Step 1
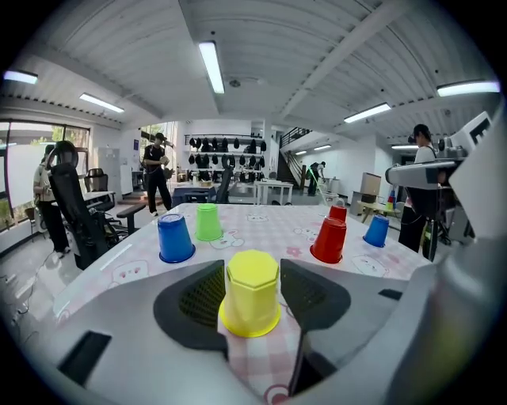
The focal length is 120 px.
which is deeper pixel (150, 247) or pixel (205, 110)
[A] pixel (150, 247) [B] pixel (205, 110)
B
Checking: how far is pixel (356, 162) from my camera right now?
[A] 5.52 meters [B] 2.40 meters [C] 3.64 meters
C
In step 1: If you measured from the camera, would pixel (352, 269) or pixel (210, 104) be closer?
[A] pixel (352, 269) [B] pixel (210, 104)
A
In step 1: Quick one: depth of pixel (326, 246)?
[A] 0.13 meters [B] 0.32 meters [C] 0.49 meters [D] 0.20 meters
D
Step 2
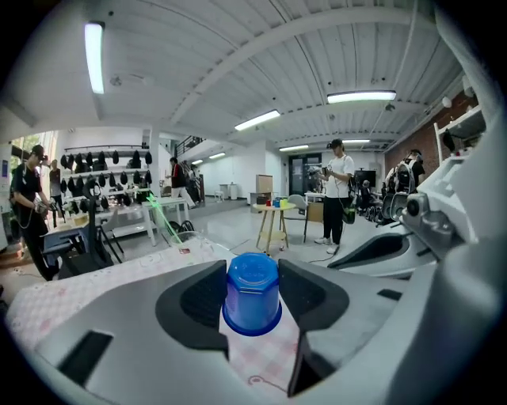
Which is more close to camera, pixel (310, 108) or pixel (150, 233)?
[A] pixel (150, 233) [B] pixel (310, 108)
A
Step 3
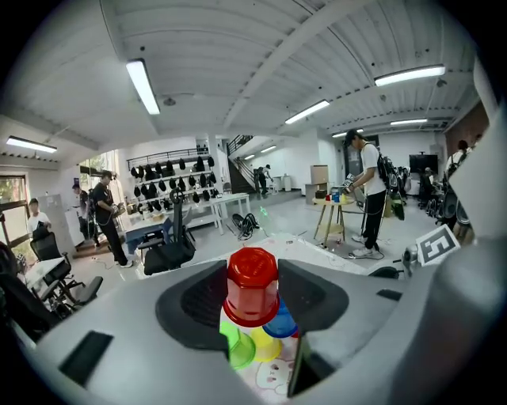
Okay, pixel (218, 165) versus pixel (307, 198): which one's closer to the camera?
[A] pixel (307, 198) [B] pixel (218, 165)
B
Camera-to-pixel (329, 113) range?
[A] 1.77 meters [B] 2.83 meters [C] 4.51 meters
B
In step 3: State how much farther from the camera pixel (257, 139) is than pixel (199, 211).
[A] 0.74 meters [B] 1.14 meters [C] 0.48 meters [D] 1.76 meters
D
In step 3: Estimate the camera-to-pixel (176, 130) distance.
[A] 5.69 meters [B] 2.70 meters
B
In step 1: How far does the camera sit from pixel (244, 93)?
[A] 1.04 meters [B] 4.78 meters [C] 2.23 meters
C
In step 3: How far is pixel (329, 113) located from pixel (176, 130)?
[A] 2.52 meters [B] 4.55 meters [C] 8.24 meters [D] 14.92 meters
B
